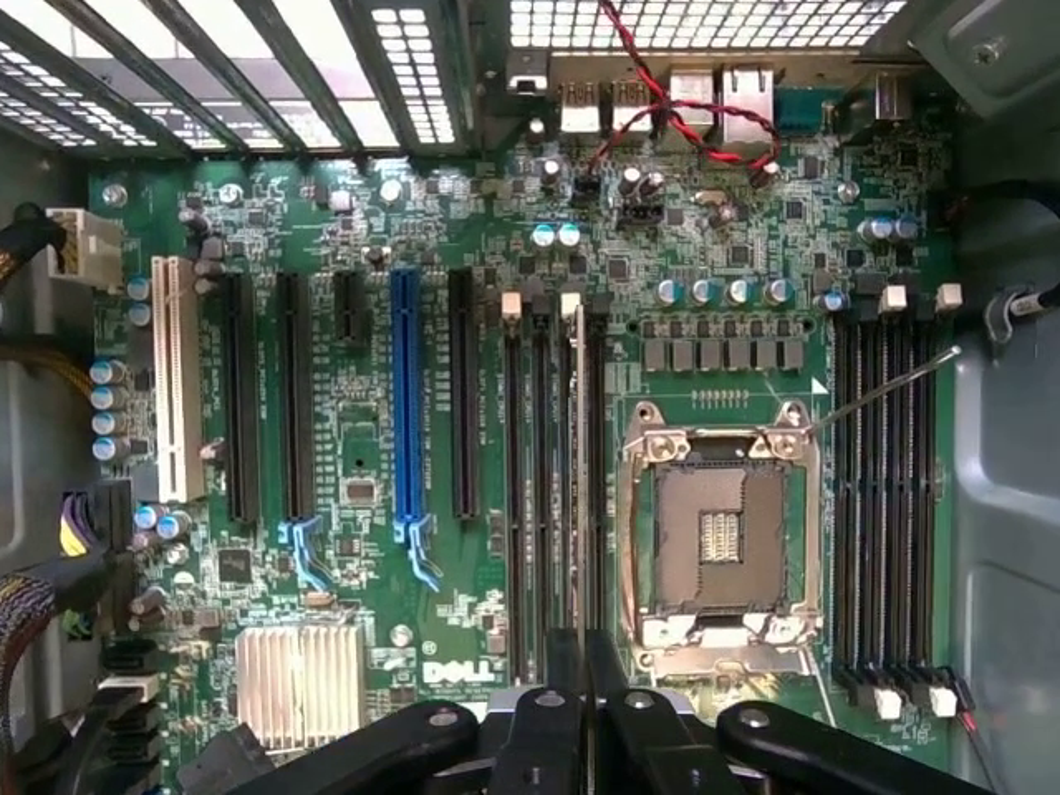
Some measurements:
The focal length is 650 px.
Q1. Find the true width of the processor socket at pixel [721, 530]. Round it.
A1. Around 8 centimeters, I'd say.

